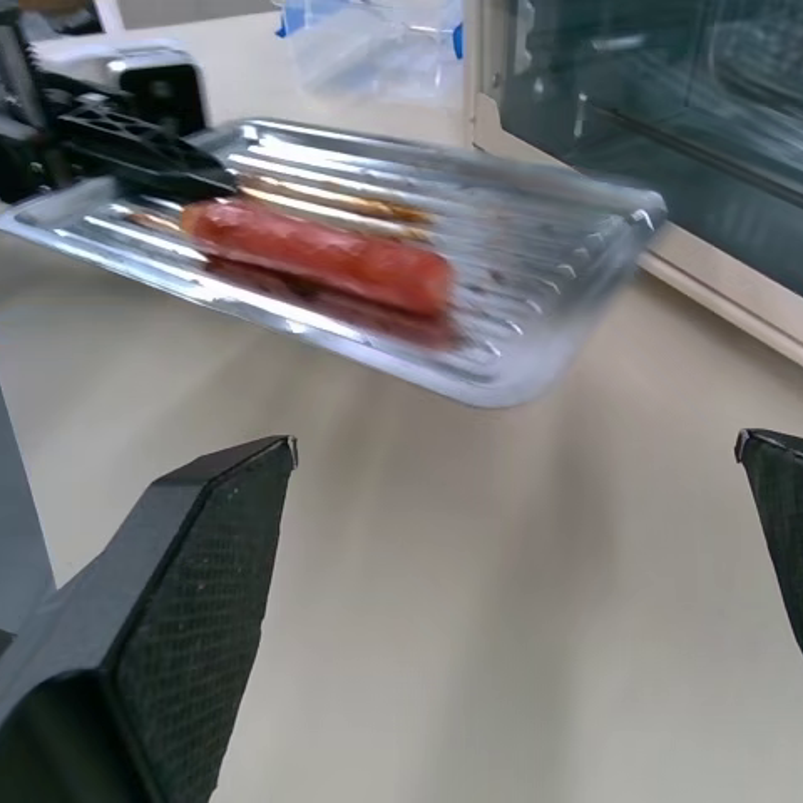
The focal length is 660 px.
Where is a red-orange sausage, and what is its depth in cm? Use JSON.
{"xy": [393, 275], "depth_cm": 18.9}
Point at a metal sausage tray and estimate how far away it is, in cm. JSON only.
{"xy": [539, 241], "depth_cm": 21.9}
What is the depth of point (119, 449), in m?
0.245
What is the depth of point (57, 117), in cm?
25.9
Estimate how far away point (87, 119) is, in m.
0.260
